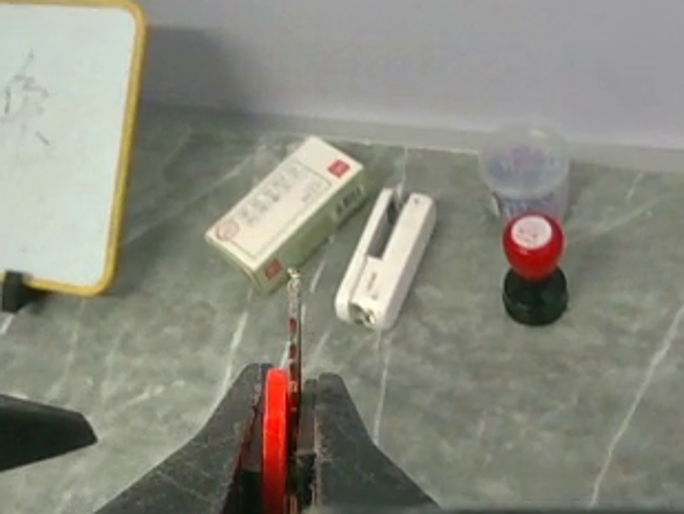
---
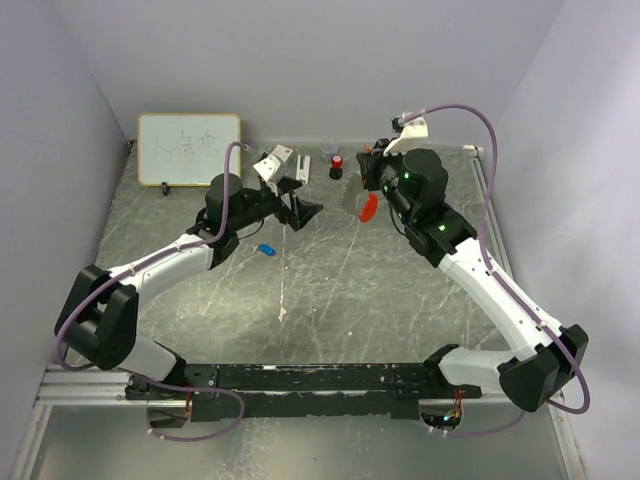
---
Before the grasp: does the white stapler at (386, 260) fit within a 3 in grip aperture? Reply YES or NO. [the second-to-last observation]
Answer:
YES
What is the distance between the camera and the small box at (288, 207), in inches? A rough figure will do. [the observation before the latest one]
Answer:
24
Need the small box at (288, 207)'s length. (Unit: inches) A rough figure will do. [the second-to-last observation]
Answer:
4
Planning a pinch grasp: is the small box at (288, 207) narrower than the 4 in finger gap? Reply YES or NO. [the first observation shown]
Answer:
YES
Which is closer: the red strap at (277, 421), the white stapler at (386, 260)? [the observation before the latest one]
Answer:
red strap
